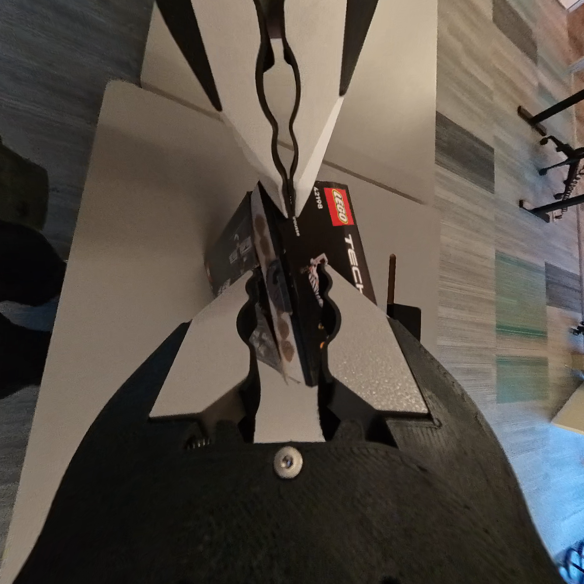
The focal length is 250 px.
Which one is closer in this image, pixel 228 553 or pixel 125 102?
pixel 228 553

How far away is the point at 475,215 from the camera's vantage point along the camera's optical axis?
2079 mm

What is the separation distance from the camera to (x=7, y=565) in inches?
11.30

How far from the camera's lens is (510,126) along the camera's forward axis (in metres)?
2.451

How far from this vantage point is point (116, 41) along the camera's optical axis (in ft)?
3.414

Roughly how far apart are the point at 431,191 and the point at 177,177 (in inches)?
27.02

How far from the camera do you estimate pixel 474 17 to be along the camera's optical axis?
7.573 feet

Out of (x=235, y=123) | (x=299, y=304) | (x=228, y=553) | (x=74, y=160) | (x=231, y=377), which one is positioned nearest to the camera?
(x=228, y=553)

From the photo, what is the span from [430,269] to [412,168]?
0.296m

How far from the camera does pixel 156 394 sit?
2.66 inches

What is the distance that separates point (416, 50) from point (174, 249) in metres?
0.951

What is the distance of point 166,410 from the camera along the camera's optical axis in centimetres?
6.4

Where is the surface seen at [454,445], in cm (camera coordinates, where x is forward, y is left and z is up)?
(5.6, -3.7, -3.5)

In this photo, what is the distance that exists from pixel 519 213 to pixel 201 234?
3179 millimetres

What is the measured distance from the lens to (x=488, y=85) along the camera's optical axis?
2.328 meters

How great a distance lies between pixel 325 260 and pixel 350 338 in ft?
0.331

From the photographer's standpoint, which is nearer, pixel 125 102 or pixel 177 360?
pixel 177 360

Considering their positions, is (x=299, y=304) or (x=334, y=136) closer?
(x=299, y=304)

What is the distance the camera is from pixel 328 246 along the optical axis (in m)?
0.182

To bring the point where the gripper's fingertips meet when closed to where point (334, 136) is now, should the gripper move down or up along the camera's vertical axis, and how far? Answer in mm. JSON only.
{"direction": "up", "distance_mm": 358}

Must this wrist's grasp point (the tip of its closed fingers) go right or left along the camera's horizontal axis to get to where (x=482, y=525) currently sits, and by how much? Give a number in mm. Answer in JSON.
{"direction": "right", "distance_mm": 34}

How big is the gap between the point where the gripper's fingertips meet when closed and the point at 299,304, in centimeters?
2.4

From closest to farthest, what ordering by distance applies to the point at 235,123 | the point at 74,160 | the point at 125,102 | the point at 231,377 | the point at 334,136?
the point at 231,377
the point at 235,123
the point at 125,102
the point at 334,136
the point at 74,160

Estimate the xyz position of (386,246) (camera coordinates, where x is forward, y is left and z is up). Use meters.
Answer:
(0.580, -0.223, 0.108)

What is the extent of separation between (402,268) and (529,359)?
2.664m

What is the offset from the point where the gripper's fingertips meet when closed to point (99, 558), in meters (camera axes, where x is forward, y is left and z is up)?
(-0.114, 0.029, -0.056)

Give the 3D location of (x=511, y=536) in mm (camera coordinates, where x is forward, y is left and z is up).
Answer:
(43, -39, -43)
